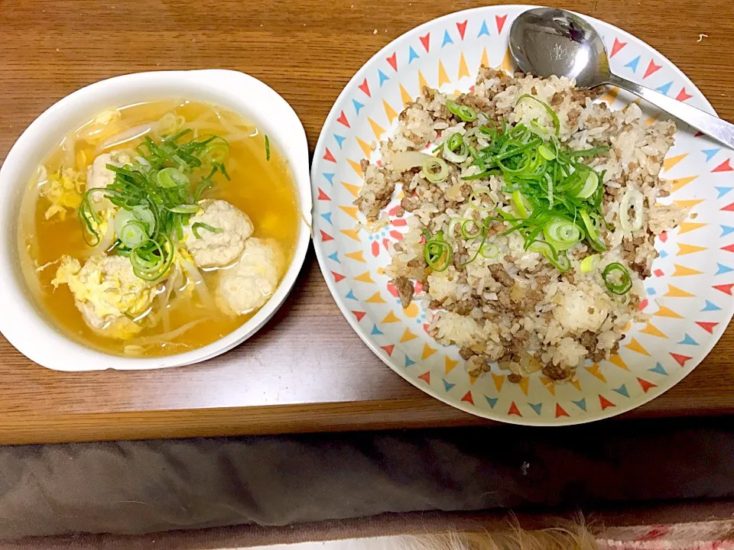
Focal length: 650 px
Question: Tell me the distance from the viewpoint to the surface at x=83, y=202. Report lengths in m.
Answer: 0.367 meters, roughly.

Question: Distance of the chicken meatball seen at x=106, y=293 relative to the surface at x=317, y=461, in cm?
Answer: Close to 17.9 centimeters.

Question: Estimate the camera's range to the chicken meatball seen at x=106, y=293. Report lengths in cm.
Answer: Roughly 35.6 centimeters.

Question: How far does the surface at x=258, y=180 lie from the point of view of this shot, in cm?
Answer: Around 38.0 centimeters.

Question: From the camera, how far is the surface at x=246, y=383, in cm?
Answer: About 38.6 centimeters.

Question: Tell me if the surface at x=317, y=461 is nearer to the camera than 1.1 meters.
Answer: Yes.

